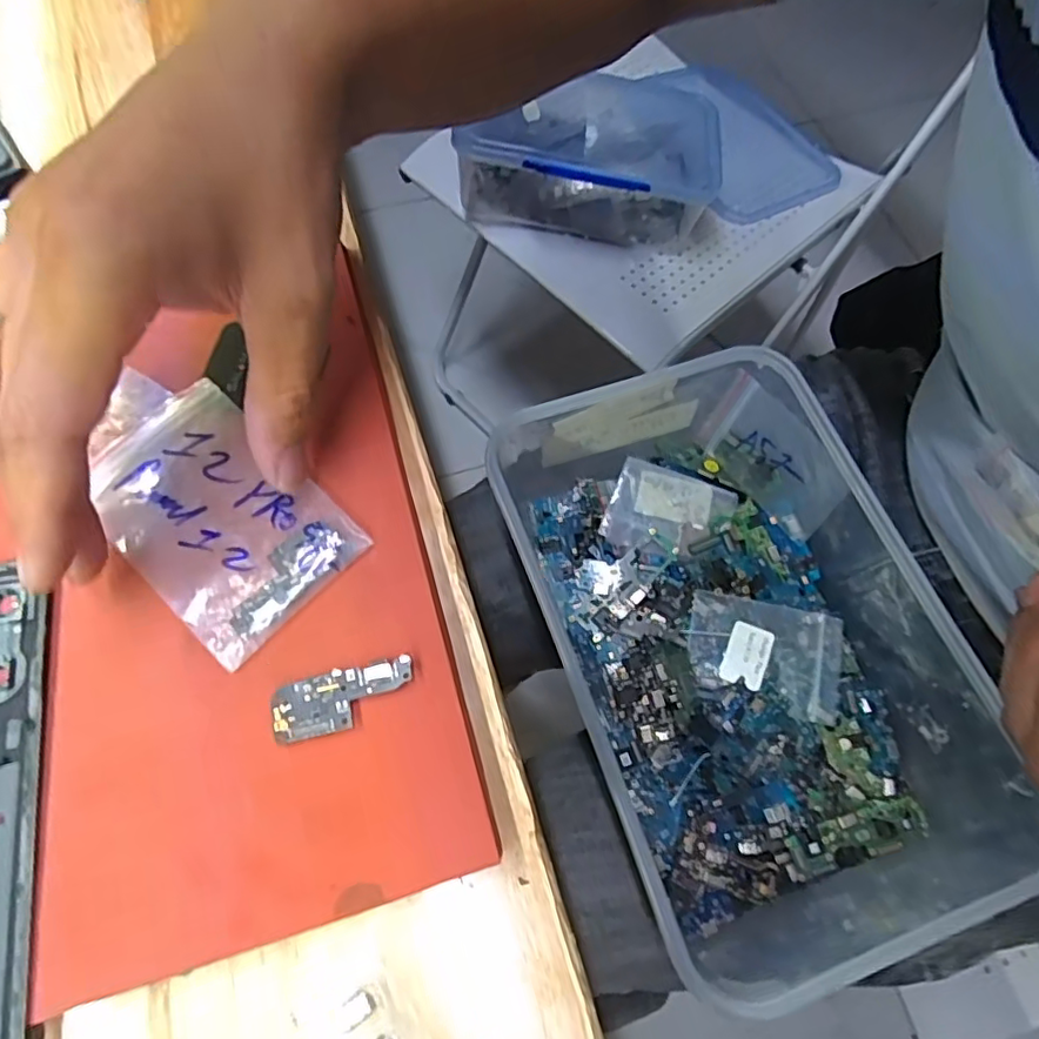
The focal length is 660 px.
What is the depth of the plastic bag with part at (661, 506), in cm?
35.0
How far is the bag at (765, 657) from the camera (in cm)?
32.8
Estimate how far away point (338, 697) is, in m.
0.200
